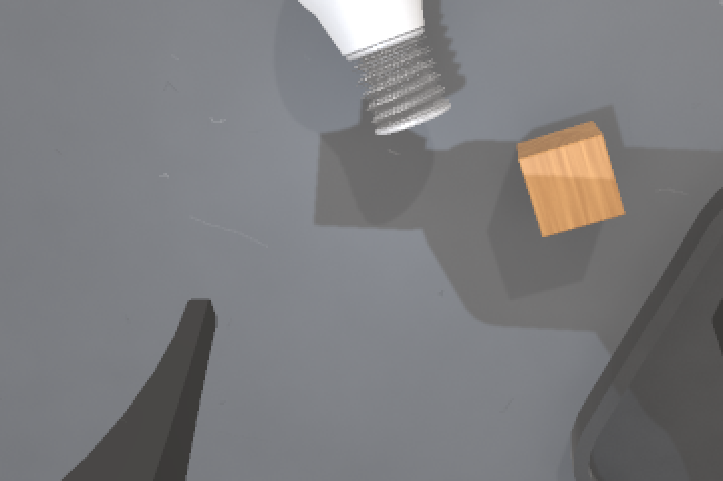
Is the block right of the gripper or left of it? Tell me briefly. Right, no doubt.
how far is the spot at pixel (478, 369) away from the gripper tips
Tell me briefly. About 12.9 cm.
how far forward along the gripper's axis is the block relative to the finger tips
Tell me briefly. 7.1 cm.
